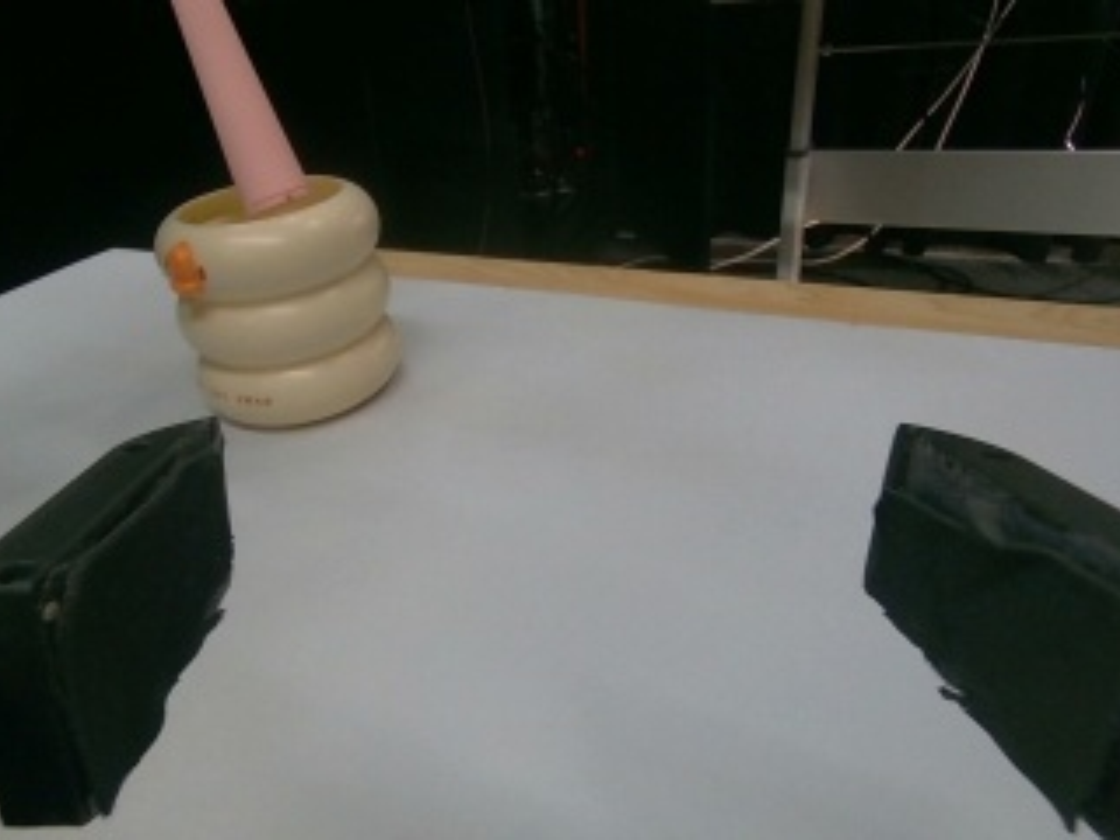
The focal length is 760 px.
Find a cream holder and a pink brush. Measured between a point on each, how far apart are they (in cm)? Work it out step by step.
Cream holder: pixel (278, 281), depth ≈ 32.3 cm
Pink brush: pixel (264, 166), depth ≈ 33.3 cm
Offset across the image ≈ 5.3 cm
Depth offset = 33.3 - 32.3 = 1.0 cm
Straight-line distance = sqrt(offset across the image^2 + depth offset^2) = sqrt(5.3^2 + 1.0^2) = 5.4 cm
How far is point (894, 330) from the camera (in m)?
0.378
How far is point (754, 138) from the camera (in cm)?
172.3
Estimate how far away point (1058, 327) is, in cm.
39.0
